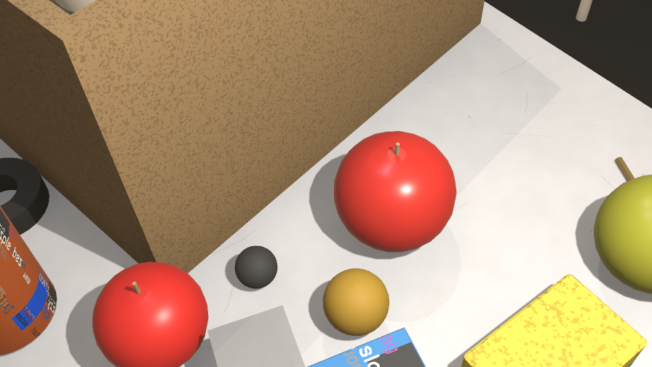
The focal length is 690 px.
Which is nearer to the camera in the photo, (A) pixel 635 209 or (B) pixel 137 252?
(A) pixel 635 209

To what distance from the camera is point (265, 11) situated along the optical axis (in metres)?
0.400

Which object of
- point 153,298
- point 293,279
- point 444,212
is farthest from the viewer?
point 293,279

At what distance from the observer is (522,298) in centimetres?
46.4

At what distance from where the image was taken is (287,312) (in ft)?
1.518

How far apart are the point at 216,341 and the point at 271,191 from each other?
14.4 cm

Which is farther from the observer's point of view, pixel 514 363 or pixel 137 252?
pixel 137 252

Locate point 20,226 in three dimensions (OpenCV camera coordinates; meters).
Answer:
(-0.225, 0.032, 0.506)

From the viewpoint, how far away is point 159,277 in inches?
16.18

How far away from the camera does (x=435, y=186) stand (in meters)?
0.441

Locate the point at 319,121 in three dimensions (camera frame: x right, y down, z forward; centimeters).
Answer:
(-0.5, -4.6, 51.4)

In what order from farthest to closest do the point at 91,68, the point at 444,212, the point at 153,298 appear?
the point at 444,212
the point at 153,298
the point at 91,68

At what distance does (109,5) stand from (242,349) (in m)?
0.201

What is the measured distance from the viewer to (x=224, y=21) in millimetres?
378

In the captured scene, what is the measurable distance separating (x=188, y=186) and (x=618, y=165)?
1.075 ft

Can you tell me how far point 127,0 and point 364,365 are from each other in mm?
216

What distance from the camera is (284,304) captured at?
0.467m

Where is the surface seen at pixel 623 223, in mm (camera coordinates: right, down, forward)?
(186, 25, 428)

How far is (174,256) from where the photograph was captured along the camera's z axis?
46.1 cm

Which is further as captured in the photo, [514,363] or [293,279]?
[293,279]

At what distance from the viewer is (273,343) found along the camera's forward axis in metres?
0.398

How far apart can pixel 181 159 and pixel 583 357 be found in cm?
26.5

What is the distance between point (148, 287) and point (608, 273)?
1.009ft
